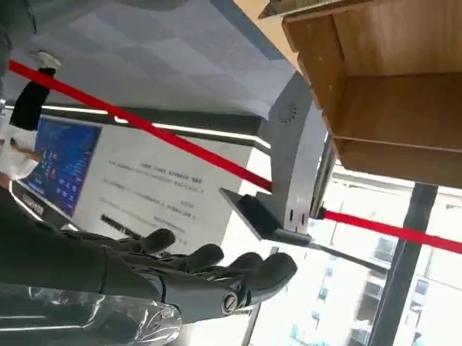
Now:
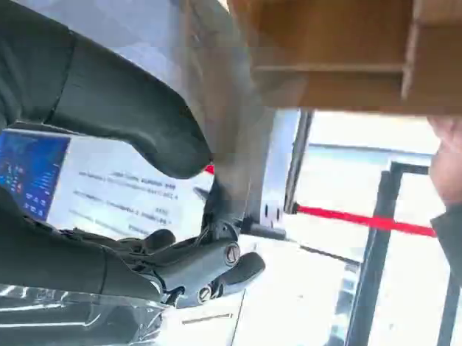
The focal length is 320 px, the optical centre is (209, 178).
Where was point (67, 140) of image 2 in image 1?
[99, 129]
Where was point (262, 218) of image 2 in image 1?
[286, 222]
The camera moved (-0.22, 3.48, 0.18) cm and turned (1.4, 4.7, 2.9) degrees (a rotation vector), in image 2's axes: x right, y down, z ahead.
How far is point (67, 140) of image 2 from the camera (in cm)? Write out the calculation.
Match in image 1: (99, 129)
Lens distortion: small
Without the rotation = (99, 129) rotated by (-1.4, -4.7, -2.9) degrees = (67, 142)
Disparity in y = 142 - 140 = 2 px, too small to triangulate
Depth ≈ 524.1 cm
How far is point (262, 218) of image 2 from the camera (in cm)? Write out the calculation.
Match in image 1: (286, 222)
Lens distortion: small
Without the rotation = (286, 222) rotated by (-1.4, -4.7, -2.9) degrees = (261, 226)
Disparity in y = 226 - 218 = 8 px, too small to triangulate
Depth ≈ 128.5 cm
